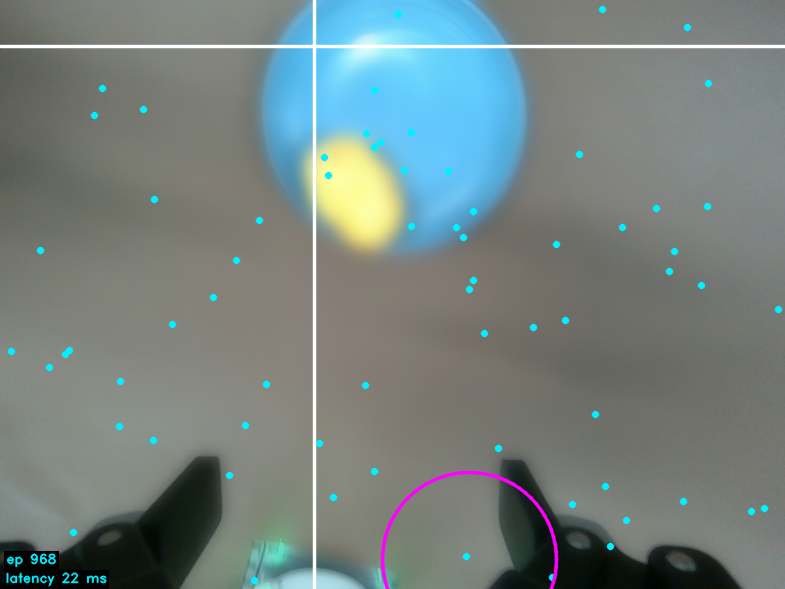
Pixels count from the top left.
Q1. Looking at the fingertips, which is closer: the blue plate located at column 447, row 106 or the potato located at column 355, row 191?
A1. My pick is the potato.

